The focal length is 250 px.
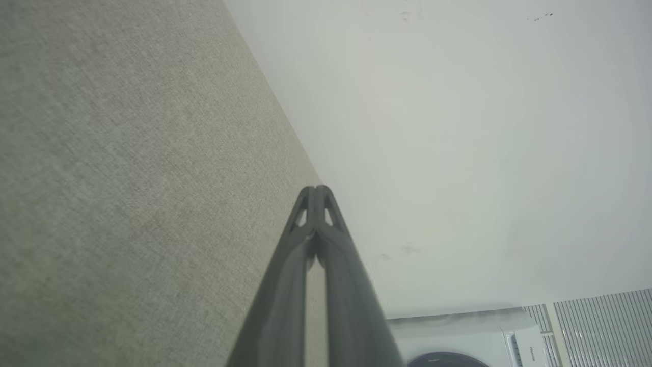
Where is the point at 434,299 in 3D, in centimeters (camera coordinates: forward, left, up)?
(108.5, -47.6, -55.4)

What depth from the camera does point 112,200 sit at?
0.135m

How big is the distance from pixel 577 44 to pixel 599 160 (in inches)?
13.21

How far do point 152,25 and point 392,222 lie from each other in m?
0.786

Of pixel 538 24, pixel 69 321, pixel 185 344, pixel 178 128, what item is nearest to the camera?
pixel 69 321

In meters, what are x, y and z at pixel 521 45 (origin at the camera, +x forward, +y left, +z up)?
(0.496, -0.401, 0.266)

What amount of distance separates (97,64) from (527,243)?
43.65 inches

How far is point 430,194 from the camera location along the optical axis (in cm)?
74.6

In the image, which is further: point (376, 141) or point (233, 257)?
point (376, 141)

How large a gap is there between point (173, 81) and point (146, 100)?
35 millimetres

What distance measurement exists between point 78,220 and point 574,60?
0.793 metres

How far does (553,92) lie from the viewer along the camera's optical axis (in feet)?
1.766

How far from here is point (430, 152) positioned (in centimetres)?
66.6

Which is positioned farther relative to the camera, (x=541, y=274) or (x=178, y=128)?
(x=541, y=274)

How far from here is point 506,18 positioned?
473 mm

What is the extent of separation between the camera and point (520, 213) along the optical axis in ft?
2.463

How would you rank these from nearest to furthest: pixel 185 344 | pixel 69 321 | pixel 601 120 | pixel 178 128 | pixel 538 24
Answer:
pixel 69 321, pixel 185 344, pixel 178 128, pixel 538 24, pixel 601 120

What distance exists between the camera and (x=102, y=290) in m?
0.122

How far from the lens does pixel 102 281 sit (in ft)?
0.404

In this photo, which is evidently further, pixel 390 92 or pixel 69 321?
pixel 390 92

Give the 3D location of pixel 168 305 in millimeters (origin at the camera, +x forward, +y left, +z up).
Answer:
(151, 98, -82)

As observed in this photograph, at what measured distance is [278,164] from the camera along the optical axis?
1.039ft

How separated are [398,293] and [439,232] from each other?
1.352 ft
